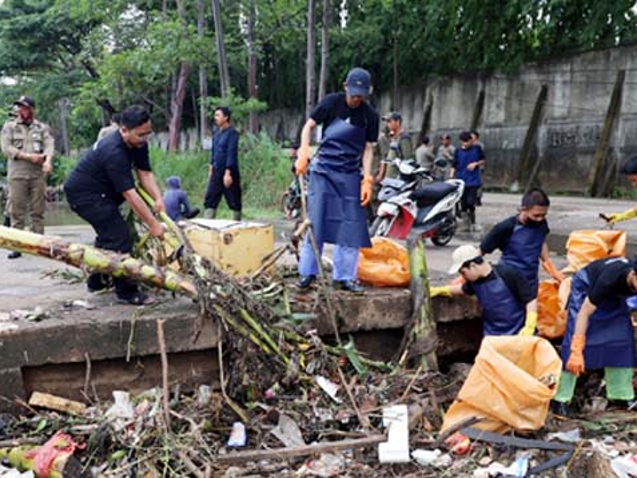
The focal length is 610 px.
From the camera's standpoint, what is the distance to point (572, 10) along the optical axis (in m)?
14.3

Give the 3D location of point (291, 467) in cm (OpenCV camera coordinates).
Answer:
(-14, 120, 318)

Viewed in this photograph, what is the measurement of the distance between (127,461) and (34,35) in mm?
26001

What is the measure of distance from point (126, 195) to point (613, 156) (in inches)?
483

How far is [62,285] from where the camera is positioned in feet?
14.2

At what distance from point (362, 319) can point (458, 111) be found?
13.7 meters

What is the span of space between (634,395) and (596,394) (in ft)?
0.76

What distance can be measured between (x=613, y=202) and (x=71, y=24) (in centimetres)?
2101

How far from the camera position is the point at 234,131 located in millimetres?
7064

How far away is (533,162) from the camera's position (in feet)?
49.1

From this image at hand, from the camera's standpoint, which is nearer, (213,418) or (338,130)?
(213,418)

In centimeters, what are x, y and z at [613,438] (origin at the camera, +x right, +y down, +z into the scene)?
(173, 117, 367)

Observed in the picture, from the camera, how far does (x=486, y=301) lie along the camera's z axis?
4155mm

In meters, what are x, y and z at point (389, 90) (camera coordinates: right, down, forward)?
(2.17, -4.60, 18.94)

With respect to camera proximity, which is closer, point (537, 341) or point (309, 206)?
point (537, 341)

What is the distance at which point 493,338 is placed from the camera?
3621mm

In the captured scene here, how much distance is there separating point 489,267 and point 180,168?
12853 mm

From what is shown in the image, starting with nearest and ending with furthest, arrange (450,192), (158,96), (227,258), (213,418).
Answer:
(213,418) < (227,258) < (450,192) < (158,96)

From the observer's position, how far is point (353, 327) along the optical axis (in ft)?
13.3

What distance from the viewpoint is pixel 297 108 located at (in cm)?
2085

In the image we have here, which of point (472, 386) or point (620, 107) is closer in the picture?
point (472, 386)

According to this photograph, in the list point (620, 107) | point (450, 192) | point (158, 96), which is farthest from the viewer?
point (158, 96)

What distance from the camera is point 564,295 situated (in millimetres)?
4438
